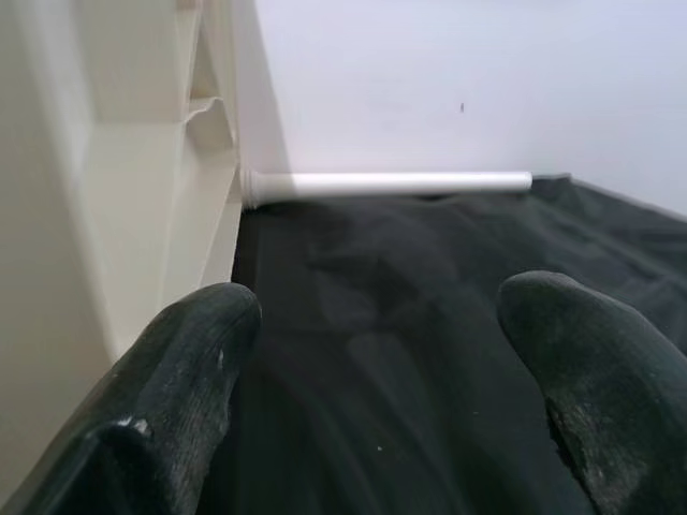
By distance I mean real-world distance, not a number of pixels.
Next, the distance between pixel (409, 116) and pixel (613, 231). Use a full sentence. A straight line from pixel (409, 116) to pixel (613, 231) would be 283 mm long.
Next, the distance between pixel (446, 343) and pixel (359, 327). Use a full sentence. A straight line from pixel (446, 343) to pixel (359, 327) would be 62 mm long.
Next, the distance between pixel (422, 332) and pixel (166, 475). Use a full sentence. A straight line from pixel (422, 332) to pixel (166, 475) would be 262 mm long.
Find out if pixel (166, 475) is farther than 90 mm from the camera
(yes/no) no
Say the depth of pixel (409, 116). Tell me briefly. Looking through the camera, pixel (409, 116) is about 553 mm away.
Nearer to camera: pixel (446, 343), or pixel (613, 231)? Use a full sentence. Weighing pixel (446, 343) against pixel (613, 231) for camera distance, the nearer is pixel (446, 343).
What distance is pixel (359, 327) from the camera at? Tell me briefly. The camera sees pixel (359, 327) at a depth of 313 mm.
